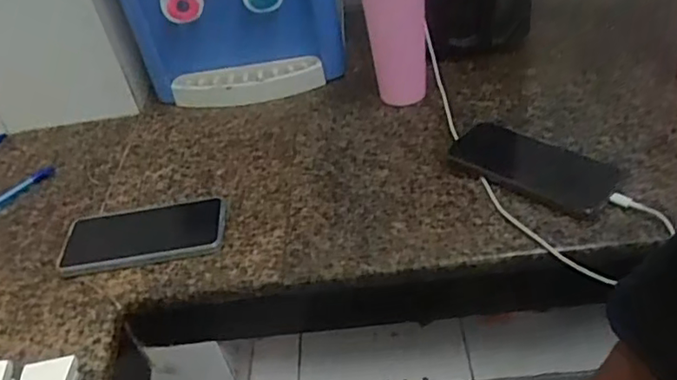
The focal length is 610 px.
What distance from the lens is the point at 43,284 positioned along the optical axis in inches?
24.40

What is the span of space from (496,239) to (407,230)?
0.084 meters

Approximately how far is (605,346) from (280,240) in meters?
0.378

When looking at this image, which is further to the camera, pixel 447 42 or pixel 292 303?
pixel 447 42

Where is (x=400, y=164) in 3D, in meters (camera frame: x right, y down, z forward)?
(0.068, -0.028, 0.674)

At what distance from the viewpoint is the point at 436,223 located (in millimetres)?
598

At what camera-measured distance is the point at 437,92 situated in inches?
30.60

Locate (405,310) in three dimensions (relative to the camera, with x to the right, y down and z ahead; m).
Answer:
(0.066, 0.119, 0.604)

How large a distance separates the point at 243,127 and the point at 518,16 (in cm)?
39.5

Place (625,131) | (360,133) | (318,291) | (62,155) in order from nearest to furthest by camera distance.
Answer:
(318,291)
(625,131)
(360,133)
(62,155)

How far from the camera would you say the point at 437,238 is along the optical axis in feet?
1.910

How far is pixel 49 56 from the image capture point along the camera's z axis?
0.867 meters

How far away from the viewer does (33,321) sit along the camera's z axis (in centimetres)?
58.3

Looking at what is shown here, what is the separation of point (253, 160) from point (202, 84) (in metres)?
0.174

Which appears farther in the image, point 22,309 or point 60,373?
point 22,309

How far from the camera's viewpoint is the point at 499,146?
66.7cm

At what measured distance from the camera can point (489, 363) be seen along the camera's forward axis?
69.8 cm

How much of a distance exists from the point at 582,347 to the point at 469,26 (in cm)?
40.9

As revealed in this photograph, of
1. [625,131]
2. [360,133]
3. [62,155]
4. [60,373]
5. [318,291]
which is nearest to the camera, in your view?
[60,373]

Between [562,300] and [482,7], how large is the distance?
15.33 inches

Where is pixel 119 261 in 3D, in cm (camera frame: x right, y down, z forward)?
(-21.9, 7.2, 61.2)

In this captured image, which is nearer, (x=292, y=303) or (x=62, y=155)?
(x=292, y=303)

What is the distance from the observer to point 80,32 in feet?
2.674
